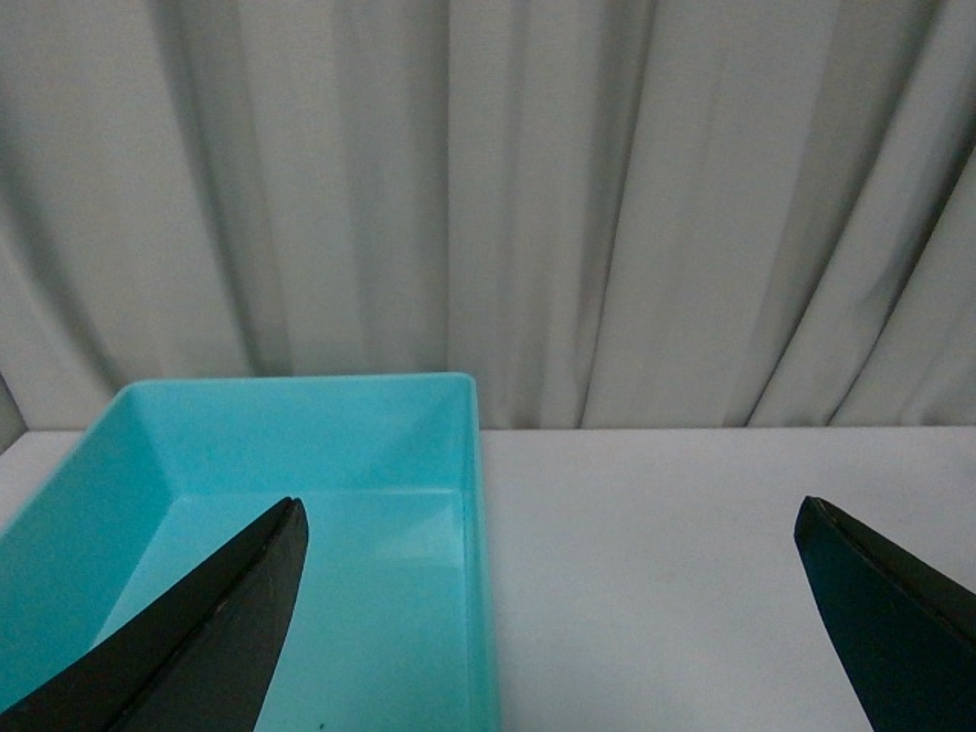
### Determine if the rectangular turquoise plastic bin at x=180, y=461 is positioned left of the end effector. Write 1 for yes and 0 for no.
1

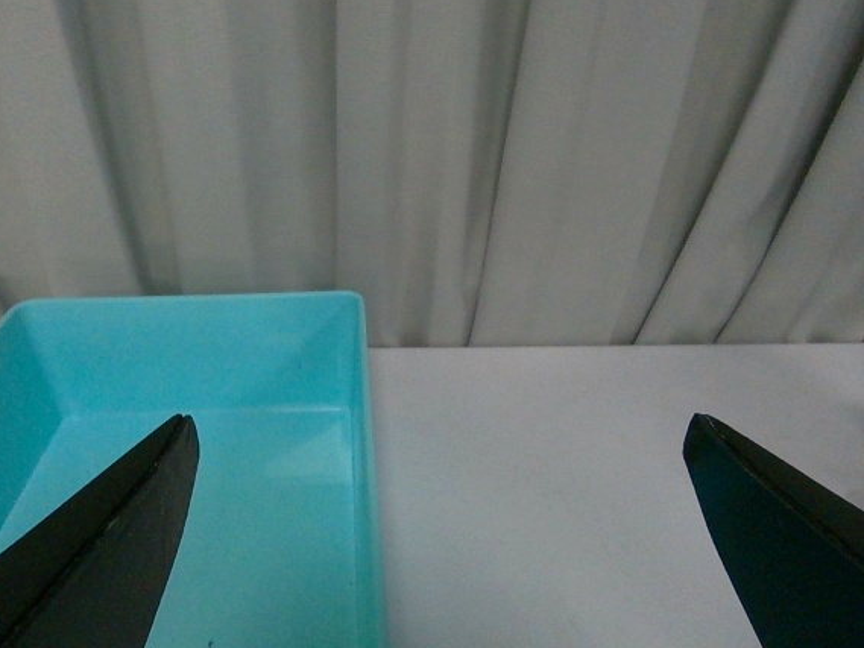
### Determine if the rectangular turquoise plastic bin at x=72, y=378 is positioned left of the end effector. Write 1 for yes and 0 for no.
1

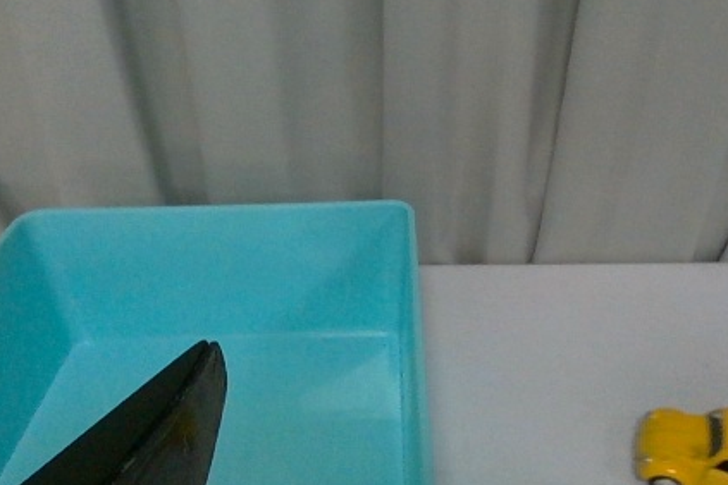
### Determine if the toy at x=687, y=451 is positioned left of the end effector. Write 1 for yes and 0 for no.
0

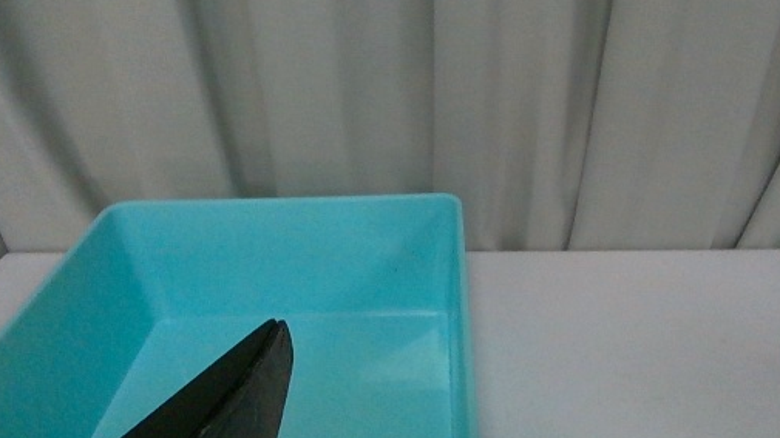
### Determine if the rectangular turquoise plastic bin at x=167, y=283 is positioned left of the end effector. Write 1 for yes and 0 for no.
1

